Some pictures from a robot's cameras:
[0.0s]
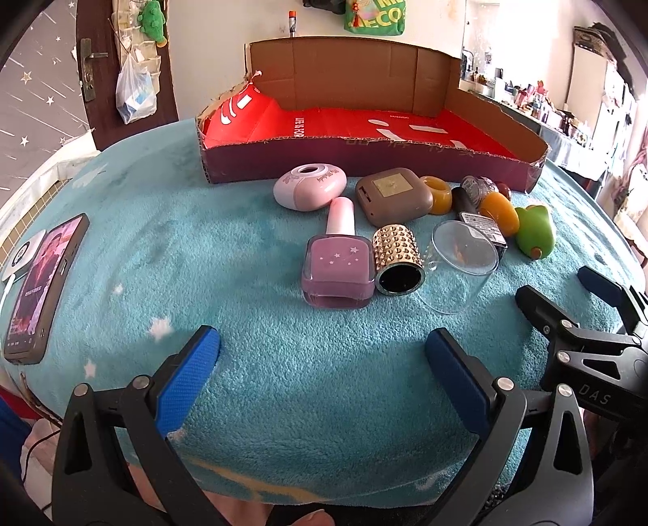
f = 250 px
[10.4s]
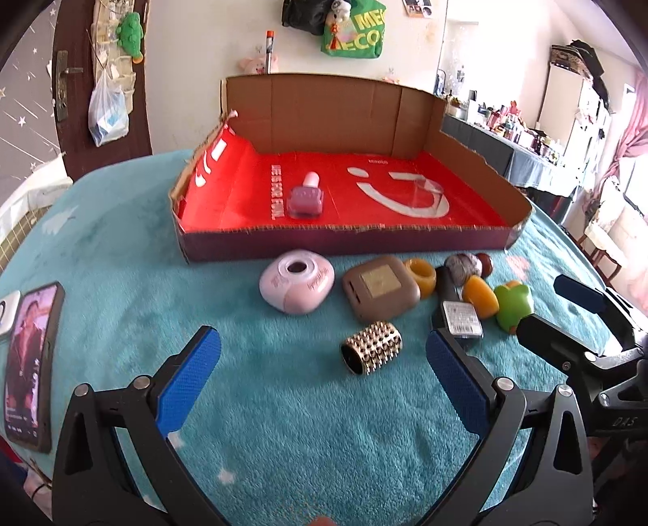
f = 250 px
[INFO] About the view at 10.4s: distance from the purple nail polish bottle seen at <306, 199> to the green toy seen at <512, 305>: 21.4 cm.
